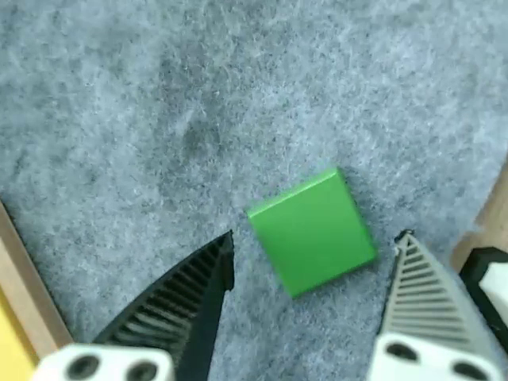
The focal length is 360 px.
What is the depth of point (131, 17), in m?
0.131
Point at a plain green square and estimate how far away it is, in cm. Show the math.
Location: (311, 230)
Endpoints: (268, 255), (358, 211)
Size in pixels = √((358 - 268)² + (255 - 211)²) = 100 px
Real size ≈ 3.5 cm
Distance from the camera = focal length · real size / size in pixels = 360 · 3.5 / 100 = 12.6 cm
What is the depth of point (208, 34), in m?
0.129
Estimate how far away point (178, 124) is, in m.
0.132
